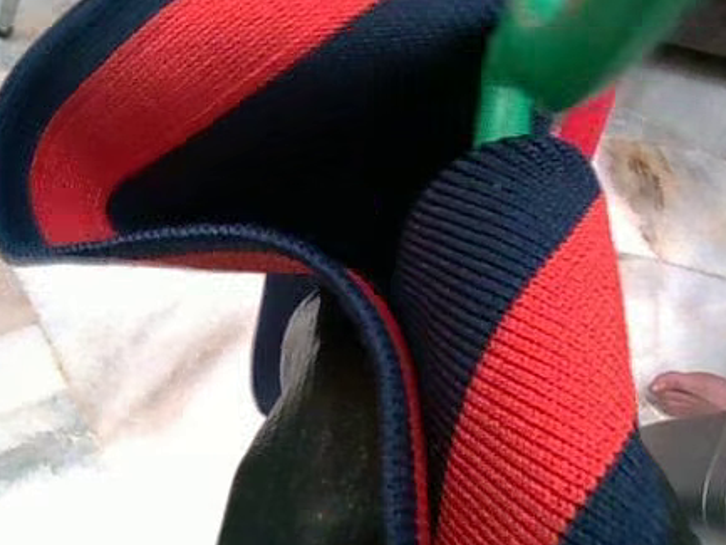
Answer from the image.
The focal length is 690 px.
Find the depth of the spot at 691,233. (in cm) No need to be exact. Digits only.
108

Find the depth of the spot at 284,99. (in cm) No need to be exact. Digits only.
7

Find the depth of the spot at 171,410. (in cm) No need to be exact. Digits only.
85

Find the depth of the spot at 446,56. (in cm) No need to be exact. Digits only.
7

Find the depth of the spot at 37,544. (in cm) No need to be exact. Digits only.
76

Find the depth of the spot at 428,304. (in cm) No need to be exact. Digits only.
6

